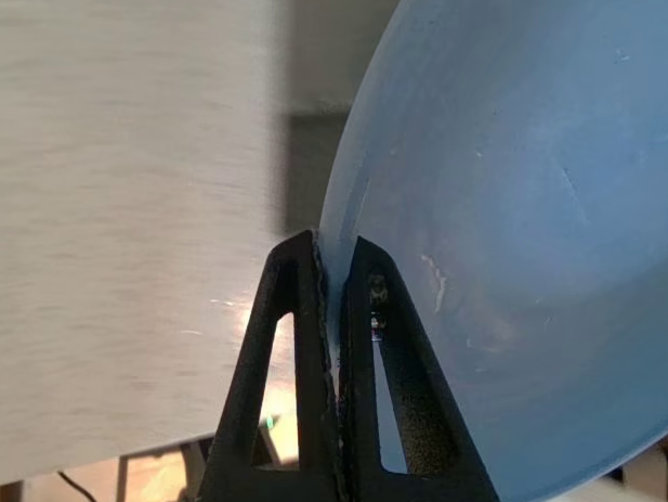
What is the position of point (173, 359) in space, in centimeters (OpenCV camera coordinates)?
(-8.5, 5.7, 35.8)

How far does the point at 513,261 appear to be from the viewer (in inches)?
7.89

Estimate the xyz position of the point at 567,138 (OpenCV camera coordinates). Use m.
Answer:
(0.060, -0.029, 0.194)

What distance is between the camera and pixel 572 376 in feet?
0.71

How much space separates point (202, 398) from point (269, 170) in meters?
0.13

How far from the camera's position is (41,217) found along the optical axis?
302mm

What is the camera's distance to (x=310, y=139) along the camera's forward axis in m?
0.36

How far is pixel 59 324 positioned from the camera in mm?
321

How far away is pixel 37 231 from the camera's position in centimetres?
30.3

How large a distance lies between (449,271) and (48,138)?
7.65 inches

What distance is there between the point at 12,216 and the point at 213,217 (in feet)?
0.32

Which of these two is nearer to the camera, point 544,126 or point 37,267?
point 544,126

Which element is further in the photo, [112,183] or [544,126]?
[112,183]

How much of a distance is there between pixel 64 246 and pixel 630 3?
0.24 meters

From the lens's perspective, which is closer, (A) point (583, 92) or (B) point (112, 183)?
(A) point (583, 92)

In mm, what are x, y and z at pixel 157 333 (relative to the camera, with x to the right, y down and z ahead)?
(-91, 42, 349)

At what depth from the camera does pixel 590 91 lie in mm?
189

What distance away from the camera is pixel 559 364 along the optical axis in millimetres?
214

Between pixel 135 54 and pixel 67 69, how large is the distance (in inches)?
1.20

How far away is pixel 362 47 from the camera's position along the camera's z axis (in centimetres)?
35.8

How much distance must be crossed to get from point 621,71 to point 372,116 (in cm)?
8.7
